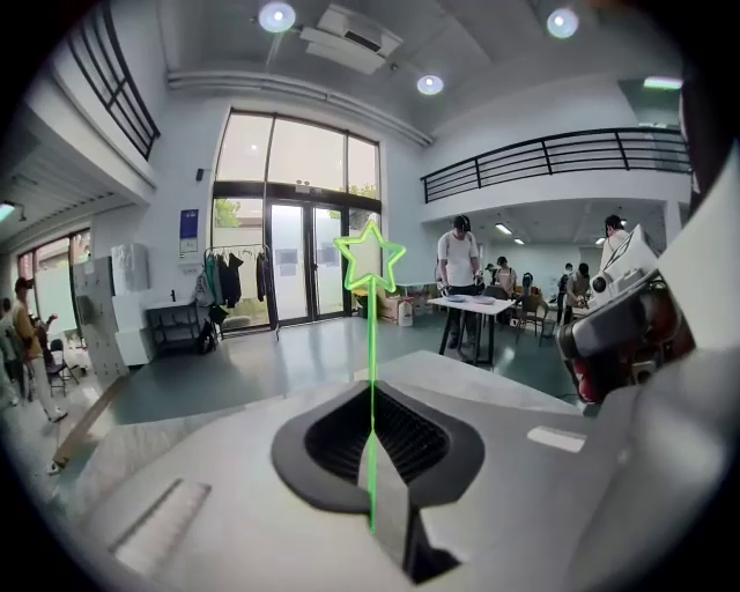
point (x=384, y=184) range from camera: 3.68m
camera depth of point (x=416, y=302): 3.80m
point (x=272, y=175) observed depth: 2.58m
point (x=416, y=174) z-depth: 4.03m
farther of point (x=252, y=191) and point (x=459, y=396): point (x=252, y=191)
